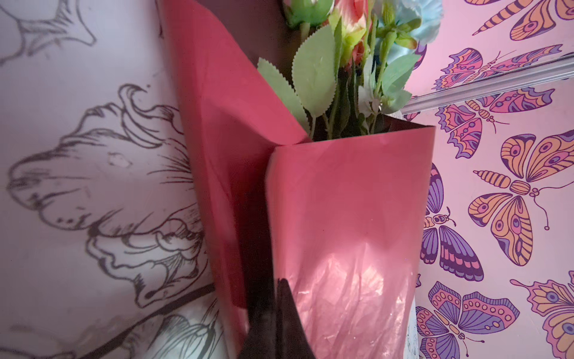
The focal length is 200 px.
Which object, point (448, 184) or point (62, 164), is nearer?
point (62, 164)

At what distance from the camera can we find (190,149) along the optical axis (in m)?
0.096

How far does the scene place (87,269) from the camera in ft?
0.221

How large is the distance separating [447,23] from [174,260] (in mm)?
522

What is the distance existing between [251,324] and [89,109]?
9.0 cm

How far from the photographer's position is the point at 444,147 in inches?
23.84

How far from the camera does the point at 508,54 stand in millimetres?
446

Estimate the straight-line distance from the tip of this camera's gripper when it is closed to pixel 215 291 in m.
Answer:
0.031

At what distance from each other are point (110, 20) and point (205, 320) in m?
0.126

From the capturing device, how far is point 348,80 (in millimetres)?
188

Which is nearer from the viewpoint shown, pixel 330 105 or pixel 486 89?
pixel 330 105

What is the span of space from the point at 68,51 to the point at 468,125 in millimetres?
808

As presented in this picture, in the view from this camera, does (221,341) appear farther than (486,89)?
No

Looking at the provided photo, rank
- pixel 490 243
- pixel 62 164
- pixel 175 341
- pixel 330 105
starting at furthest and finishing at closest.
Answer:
pixel 490 243 → pixel 330 105 → pixel 175 341 → pixel 62 164

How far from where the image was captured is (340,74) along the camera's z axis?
189 mm

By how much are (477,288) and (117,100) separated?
829mm

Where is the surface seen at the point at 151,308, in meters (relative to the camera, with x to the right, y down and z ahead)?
(-0.050, 0.050, 0.081)

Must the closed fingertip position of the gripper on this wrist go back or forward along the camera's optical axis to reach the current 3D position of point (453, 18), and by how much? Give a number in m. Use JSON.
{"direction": "forward", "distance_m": 0.252}

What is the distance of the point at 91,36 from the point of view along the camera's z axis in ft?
0.236

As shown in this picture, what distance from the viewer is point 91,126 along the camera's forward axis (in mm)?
70

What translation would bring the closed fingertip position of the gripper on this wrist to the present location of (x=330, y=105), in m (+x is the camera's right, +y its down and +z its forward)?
(0.047, -0.106, 0.075)

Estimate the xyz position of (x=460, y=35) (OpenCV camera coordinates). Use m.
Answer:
(0.354, -0.248, 0.384)

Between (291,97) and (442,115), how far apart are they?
70.1 centimetres

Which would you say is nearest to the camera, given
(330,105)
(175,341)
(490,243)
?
(175,341)

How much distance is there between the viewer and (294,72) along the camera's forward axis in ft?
0.495

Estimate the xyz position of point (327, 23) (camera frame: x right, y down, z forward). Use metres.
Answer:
(0.042, -0.114, 0.162)

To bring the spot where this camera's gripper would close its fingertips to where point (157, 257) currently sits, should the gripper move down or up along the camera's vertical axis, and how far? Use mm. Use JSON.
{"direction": "up", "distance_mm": 19}
